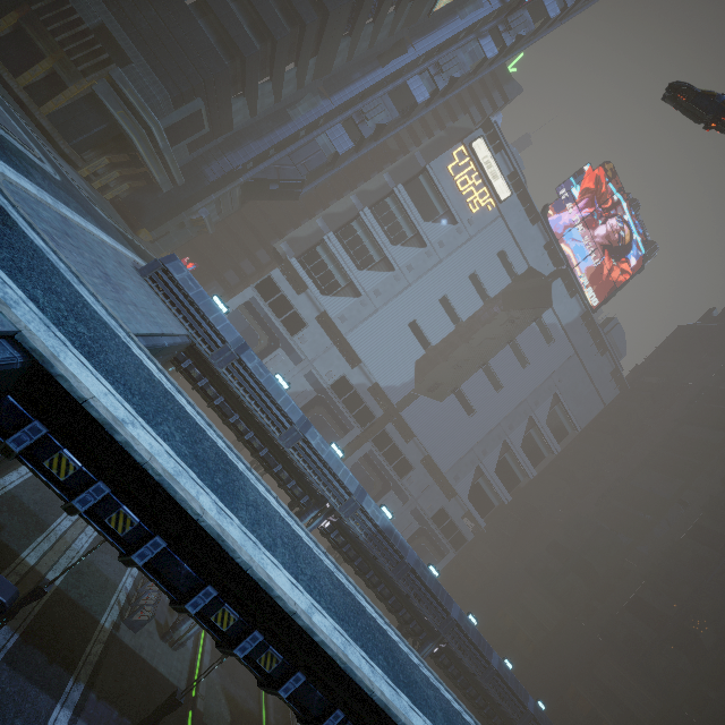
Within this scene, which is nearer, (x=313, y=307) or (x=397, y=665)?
(x=397, y=665)

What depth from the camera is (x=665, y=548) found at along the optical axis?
145 ft

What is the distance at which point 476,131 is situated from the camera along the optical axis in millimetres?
52031

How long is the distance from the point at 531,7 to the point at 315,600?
228 ft

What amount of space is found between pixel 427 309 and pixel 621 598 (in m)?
44.5

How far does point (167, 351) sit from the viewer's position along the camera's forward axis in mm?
15461

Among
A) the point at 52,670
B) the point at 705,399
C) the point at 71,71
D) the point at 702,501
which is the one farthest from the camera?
the point at 705,399

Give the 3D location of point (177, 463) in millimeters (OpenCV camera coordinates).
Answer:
(-3337, 1827, 6531)

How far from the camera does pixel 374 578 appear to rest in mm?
24359

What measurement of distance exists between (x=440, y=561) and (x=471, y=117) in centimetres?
7767

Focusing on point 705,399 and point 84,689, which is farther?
point 705,399

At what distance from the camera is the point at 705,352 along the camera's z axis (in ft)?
227

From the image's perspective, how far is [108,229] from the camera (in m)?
20.0

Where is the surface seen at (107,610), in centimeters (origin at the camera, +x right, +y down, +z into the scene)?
(-1337, 1295, 1897)

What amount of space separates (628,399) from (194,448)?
79.6 metres

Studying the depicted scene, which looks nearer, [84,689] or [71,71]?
[84,689]

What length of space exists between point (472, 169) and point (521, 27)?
17.3 metres

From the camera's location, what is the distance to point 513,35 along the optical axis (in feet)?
154

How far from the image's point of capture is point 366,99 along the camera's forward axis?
41812 mm

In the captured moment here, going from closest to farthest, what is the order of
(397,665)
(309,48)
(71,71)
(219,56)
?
(397,665) < (71,71) < (219,56) < (309,48)

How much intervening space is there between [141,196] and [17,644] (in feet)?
110

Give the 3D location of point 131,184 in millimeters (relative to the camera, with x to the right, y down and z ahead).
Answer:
(-19933, -15427, 31344)

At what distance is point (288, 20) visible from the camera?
28531 millimetres
